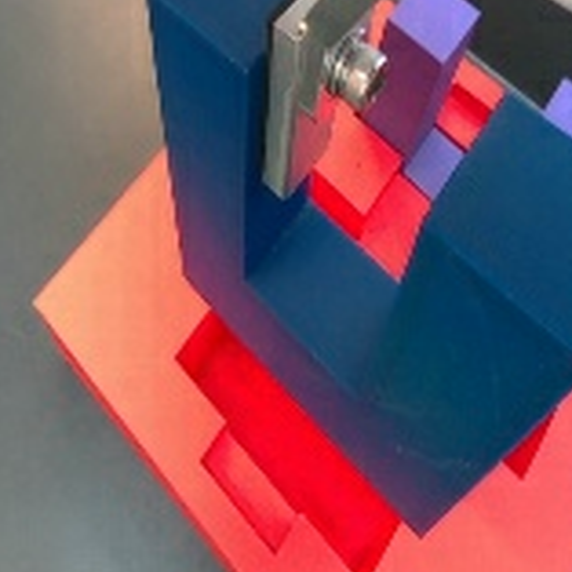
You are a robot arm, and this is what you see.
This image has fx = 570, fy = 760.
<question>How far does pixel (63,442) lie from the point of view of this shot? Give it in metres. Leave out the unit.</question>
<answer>0.286</answer>
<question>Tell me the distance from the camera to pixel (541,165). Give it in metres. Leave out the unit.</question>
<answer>0.111</answer>
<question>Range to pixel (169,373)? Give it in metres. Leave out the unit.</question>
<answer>0.249</answer>
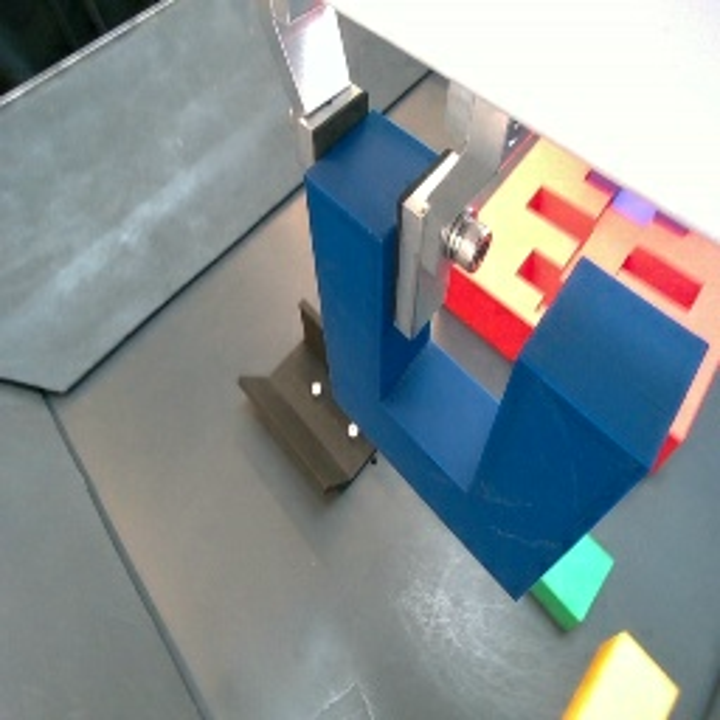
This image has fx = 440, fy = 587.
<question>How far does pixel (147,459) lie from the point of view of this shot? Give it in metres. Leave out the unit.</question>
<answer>0.419</answer>
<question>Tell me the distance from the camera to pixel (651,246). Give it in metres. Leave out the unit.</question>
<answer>0.421</answer>
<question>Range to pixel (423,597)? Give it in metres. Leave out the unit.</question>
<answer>0.350</answer>
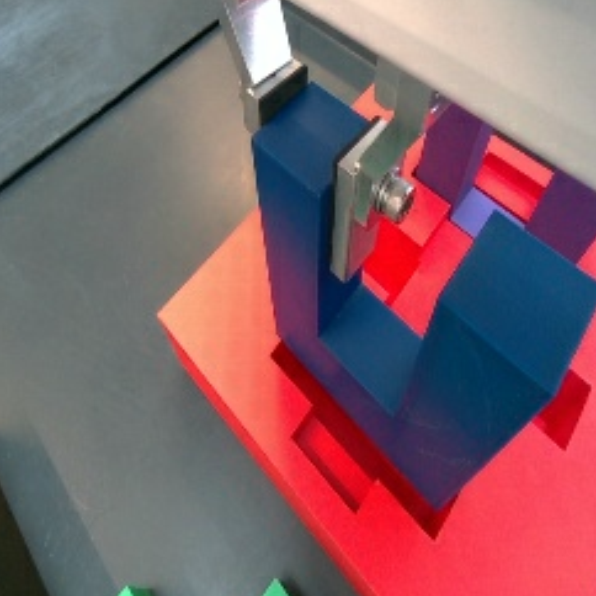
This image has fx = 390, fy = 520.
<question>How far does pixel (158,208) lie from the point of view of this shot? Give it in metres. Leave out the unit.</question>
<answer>0.323</answer>
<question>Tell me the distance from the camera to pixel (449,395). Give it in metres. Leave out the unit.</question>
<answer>0.120</answer>
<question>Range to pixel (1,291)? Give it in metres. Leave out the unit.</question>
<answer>0.294</answer>
